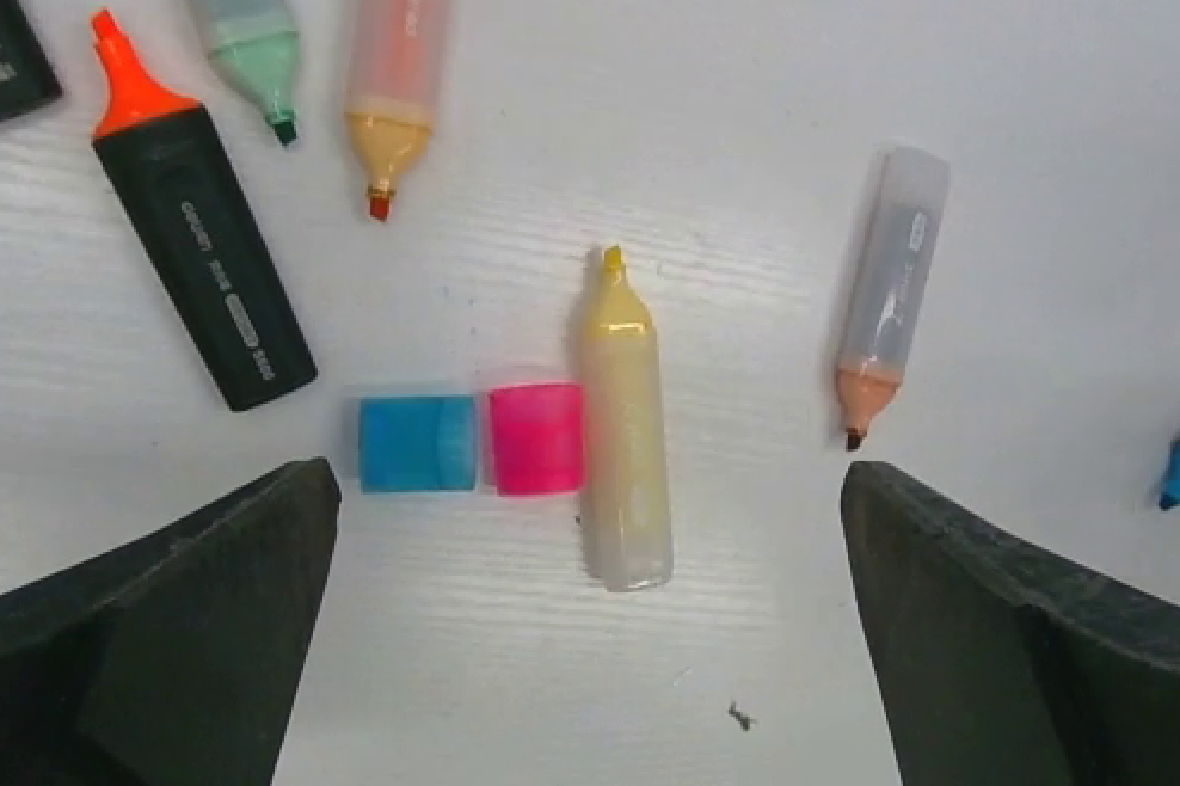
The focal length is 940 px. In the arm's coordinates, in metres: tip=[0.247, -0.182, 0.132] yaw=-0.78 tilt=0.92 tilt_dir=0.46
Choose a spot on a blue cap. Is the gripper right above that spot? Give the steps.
Blue cap: at (419, 447)
Spot straight below the gripper: (439, 426)
Offset right in the picture ≈ -0.006 m
Offset up in the picture ≈ -0.006 m
Picture right, in the arm's axes = (cos(yaw), sin(yaw)) = (cos(-0.78), sin(-0.78)) = (0.711, -0.703)
Picture up, in the arm's axes = (-sin(yaw), cos(yaw)) = (0.703, 0.711)
Move = offset right × picture right + offset up × picture up = -0.006 × (0.711, -0.703) + (-0.006) × (0.703, 0.711) = (-0.008, 0.000) m
Target = tip + move = (0.247, -0.182) + (-0.008, 0.000) = (0.239, -0.182) m
Length of the move = √((-0.008)² + 0.000²) = 0.008 m
Lined up (within 0.02 m)? 0.008 < 0.02, so yes
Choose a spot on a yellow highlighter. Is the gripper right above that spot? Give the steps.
Yellow highlighter: at (627, 495)
Spot straight below the gripper: (439, 426)
Offset right in the picture ≈ 0.055 m
Offset up in the picture ≈ -0.023 m
Picture right, in the arm's axes = (cos(yaw), sin(yaw)) = (cos(-0.78), sin(-0.78)) = (0.711, -0.703)
Picture up, in the arm's axes = (-sin(yaw), cos(yaw)) = (0.703, 0.711)
Move = offset right × picture right + offset up × picture up = 0.055 × (0.711, -0.703) + (-0.023) × (0.703, 0.711) = (0.023, -0.055) m
Target = tip + move = (0.247, -0.182) + (0.023, -0.055) = (0.270, -0.237) m
Length of the move = √(0.023² + (-0.055)²) = 0.060 m
Lined up (within 0.02 m)? 0.060 ≥ 0.02, so no
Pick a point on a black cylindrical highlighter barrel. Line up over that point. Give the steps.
Black cylindrical highlighter barrel: at (170, 173)
Spot straight below the gripper: (439, 426)
Offset right in the picture ≈ -0.065 m
Offset up in the picture ≈ 0.063 m
Picture right, in the arm's axes = (cos(yaw), sin(yaw)) = (cos(-0.78), sin(-0.78)) = (0.711, -0.703)
Picture up, in the arm's axes = (-sin(yaw), cos(yaw)) = (0.703, 0.711)
Move = offset right × picture right + offset up × picture up = -0.065 × (0.711, -0.703) + 0.063 × (0.703, 0.711) = (-0.002, 0.090) m
Target = tip + move = (0.247, -0.182) + (-0.002, 0.090) = (0.245, -0.092) m
Length of the move = √((-0.002)² + 0.090²) = 0.090 m
Lined up before moving (within 0.02 m)? 0.090 ≥ 0.02, so no
